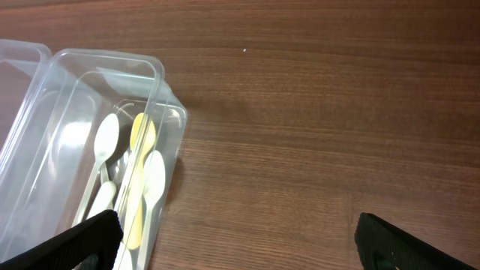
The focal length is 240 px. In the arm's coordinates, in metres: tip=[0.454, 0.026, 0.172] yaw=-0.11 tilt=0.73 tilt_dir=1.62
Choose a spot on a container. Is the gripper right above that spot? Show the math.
Container: at (156, 176)
Where the gripper would land: (260, 213)
Error right in the picture ≈ -0.117 m
Error up in the picture ≈ 0.039 m
Picture right, in the arm's axes = (cos(yaw), sin(yaw)) = (cos(-0.11), sin(-0.11)) = (0.994, -0.110)
Picture up, in the arm's axes = (-sin(yaw), cos(yaw)) = (0.110, 0.994)
Move = error right · picture right + error up · picture up = -0.117 · (0.994, -0.110) + 0.039 · (0.110, 0.994) = (-0.112, 0.052) m
New position = tip + move = (0.454, 0.026) + (-0.112, 0.052) = (0.342, 0.078) m
Length of the move = √((-0.112)² + 0.052²) = 0.123 m
Lined up (within 0.02 m)? 0.123 ≥ 0.02, so no
